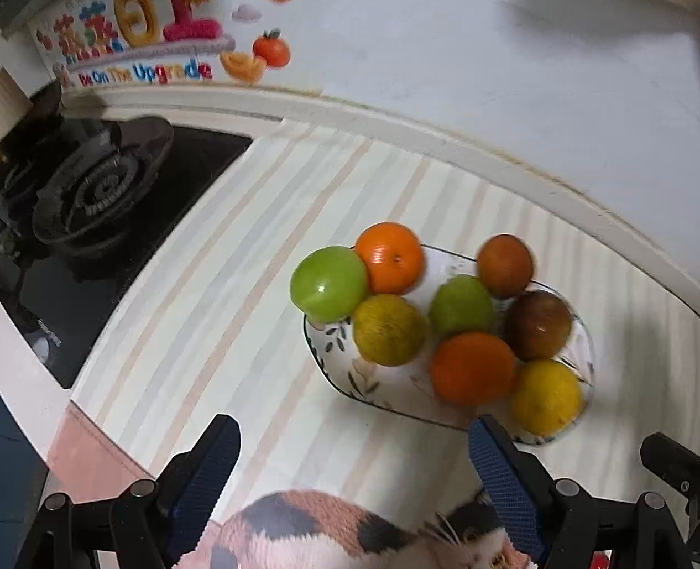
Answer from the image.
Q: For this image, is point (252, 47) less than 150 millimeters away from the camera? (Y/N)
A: N
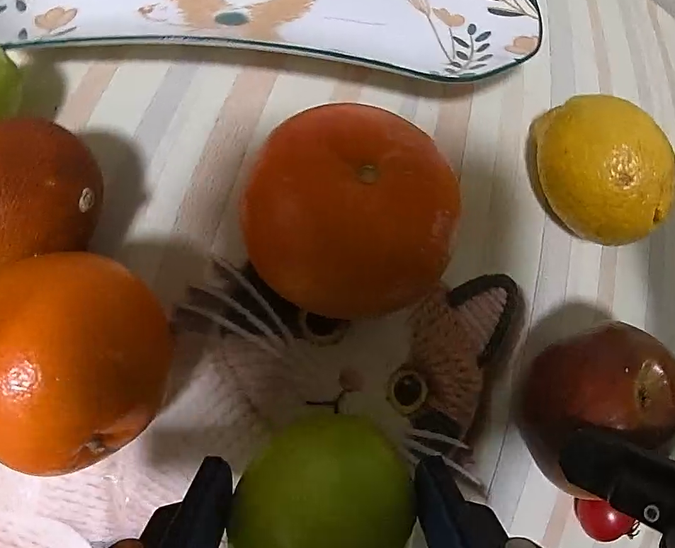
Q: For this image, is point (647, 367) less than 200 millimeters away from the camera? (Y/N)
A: Y
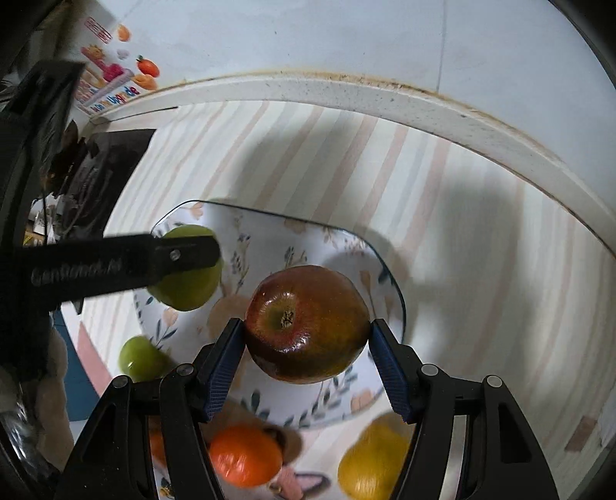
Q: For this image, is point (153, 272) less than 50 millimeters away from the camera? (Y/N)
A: N
